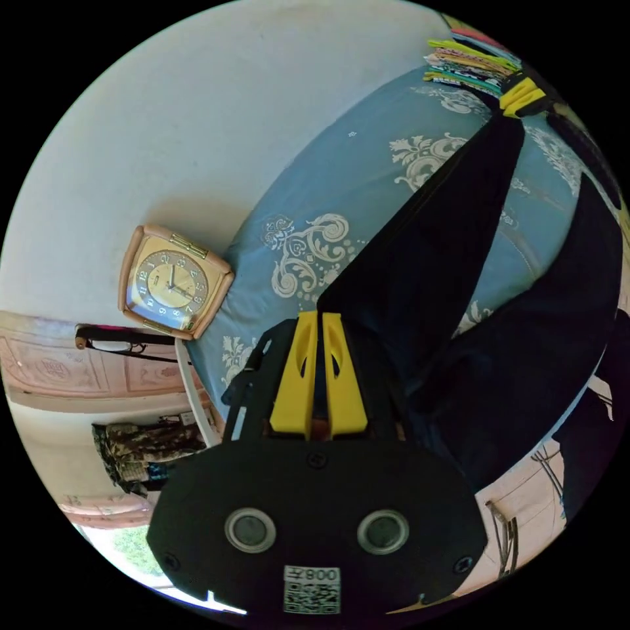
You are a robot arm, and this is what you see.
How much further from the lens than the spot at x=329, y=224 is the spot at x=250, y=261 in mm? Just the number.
123
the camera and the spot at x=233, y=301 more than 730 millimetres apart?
no
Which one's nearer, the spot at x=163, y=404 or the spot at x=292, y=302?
spot at x=292, y=302
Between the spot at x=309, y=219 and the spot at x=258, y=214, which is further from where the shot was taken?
spot at x=258, y=214
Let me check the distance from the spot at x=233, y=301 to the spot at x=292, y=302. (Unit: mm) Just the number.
226
